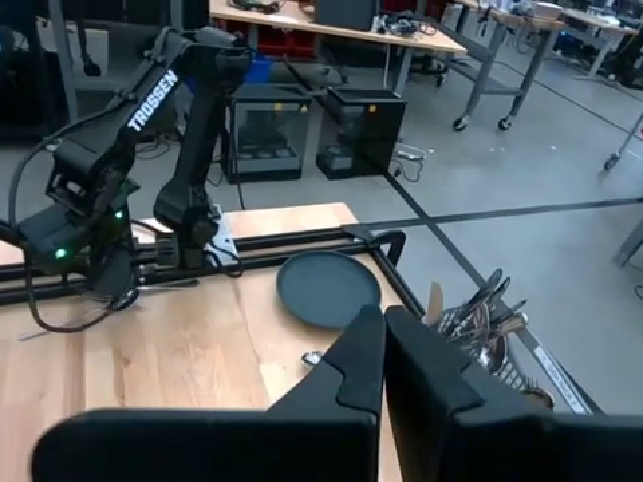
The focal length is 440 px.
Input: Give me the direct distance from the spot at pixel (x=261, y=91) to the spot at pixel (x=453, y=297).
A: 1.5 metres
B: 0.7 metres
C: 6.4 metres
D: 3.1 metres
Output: A
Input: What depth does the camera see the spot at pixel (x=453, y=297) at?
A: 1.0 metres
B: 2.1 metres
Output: B
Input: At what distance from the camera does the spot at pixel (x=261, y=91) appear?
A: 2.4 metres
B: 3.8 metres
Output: A
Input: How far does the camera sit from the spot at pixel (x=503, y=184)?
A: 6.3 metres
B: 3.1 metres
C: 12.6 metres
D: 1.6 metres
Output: B
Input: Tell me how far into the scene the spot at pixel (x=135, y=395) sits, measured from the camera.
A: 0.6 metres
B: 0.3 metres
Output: A
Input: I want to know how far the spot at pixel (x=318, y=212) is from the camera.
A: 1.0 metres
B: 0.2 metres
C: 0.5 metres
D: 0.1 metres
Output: A
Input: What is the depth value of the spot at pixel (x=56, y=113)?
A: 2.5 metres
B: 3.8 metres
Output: A
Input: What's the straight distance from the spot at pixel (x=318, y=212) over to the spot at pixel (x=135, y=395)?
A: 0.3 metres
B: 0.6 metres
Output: B
